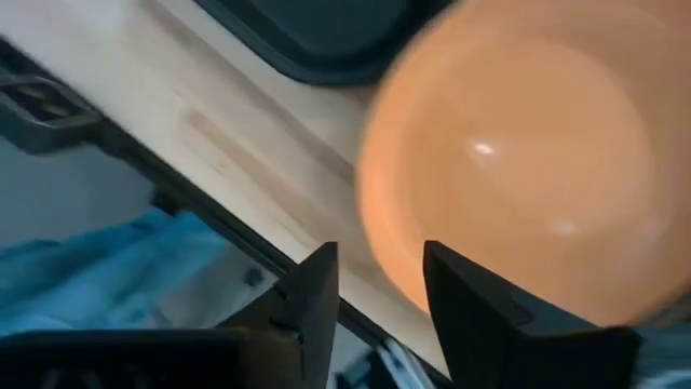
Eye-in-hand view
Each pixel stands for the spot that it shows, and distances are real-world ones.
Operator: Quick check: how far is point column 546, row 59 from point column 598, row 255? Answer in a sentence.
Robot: Point column 598, row 255 lies at a distance from point column 546, row 59 of about 6.2 inches.
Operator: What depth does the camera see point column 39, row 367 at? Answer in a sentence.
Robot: The camera is separated from point column 39, row 367 by 1.4 inches.
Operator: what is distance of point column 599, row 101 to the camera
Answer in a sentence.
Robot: The camera depth at point column 599, row 101 is 9.4 inches.
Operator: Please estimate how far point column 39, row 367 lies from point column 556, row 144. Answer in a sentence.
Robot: The distance of point column 39, row 367 from point column 556, row 144 is about 11.2 inches.
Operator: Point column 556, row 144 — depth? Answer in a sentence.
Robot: In this image, the depth of point column 556, row 144 is roughly 9.9 inches.
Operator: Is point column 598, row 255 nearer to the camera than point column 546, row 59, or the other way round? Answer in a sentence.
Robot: Looking at point column 546, row 59 and point column 598, row 255, the camera sits closer to point column 546, row 59.
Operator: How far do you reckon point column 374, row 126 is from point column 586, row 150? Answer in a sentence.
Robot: The vector from point column 374, row 126 to point column 586, row 150 has a length of 6.2 inches.
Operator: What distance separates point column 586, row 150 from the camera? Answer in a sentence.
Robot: Looking through the camera, point column 586, row 150 is about 9.9 inches away.
